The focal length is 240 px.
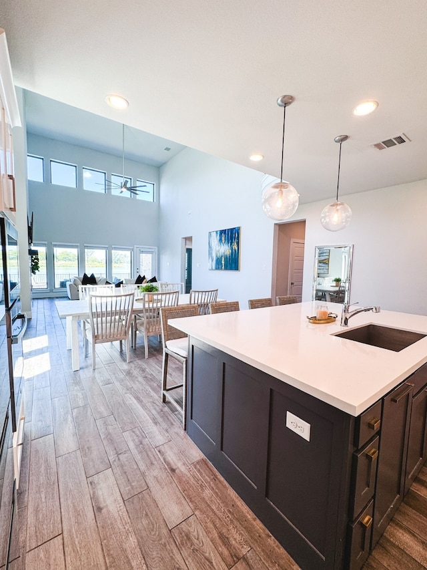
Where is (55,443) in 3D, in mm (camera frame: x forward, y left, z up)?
(1784, 1176, -1174)

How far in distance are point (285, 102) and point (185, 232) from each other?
672 cm

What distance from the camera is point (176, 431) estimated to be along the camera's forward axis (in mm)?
1933

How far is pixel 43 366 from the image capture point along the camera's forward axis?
3.03m

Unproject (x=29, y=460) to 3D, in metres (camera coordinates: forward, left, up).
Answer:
(1.63, 1.25, -1.19)

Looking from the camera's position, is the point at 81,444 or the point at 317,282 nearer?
the point at 81,444

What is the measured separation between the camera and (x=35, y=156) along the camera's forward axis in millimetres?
7898

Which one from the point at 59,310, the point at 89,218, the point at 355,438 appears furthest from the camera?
the point at 89,218

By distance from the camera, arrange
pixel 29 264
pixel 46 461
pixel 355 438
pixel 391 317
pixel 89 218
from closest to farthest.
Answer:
1. pixel 355 438
2. pixel 46 461
3. pixel 391 317
4. pixel 29 264
5. pixel 89 218

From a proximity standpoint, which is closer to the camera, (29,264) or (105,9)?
(105,9)

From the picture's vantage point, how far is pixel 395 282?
367 centimetres

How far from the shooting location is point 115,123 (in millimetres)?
6957

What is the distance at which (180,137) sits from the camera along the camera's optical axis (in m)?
2.50

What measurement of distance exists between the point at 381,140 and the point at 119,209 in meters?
9.00

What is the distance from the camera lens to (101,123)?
698cm

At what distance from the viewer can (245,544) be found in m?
1.16

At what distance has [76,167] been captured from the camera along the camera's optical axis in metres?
8.59

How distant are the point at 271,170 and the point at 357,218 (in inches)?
72.7

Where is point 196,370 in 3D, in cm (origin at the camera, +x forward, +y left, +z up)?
(174, 12, -62)

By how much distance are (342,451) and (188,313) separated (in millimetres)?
1656

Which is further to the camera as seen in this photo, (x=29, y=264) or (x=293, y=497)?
(x=29, y=264)

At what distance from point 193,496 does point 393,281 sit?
3893 millimetres

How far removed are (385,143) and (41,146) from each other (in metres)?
9.75
